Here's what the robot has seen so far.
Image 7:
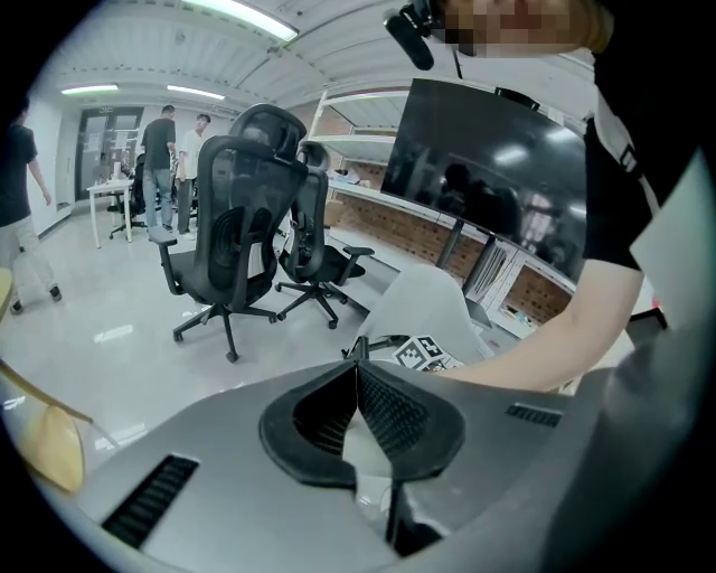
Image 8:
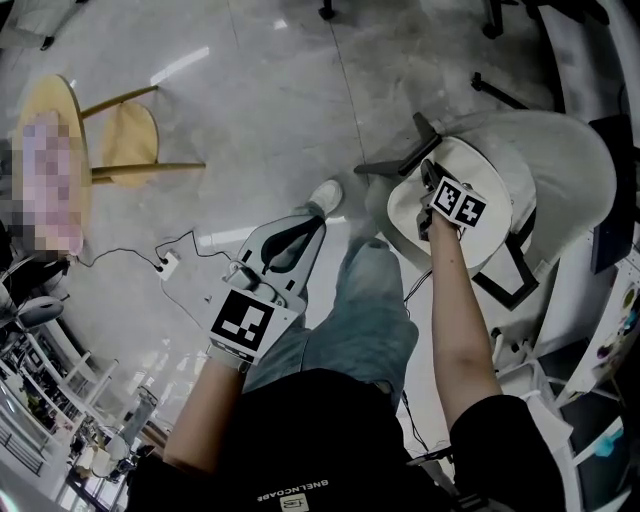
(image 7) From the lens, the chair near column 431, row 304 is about 2 ft away.
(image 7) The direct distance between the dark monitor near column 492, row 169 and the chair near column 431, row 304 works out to 2 ft.
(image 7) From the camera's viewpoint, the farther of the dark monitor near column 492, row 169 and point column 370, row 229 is point column 370, row 229.
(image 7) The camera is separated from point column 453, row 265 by 5 ft.
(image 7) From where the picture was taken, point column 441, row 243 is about 5 ft away.
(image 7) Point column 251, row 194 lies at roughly 2 ft from the camera.
